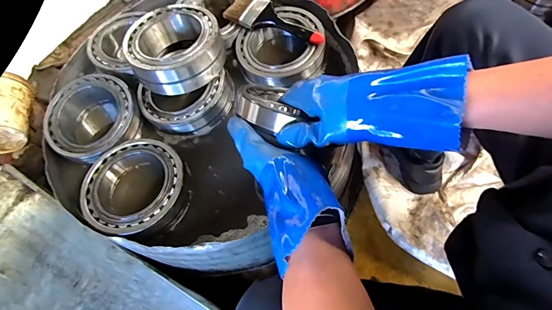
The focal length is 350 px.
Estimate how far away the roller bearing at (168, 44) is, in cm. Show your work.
Edges: (122, 49), (226, 49)
True size ≈ 18.6 cm
Size in the image = 226 − 122 = 104 px
Distance from the camera = focal length × true size / size in the image = 350 × 18.6 / 104 = 62.6 cm
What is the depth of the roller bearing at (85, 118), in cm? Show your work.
Edges: (43, 119), (140, 120)
True size ≈ 17.4 cm
Size in the image = √((140 − 43)² + (120 − 119)²) = 97 px
Distance from the camera = focal length × true size / size in the image = 350 × 17.4 / 97 = 62.8 cm
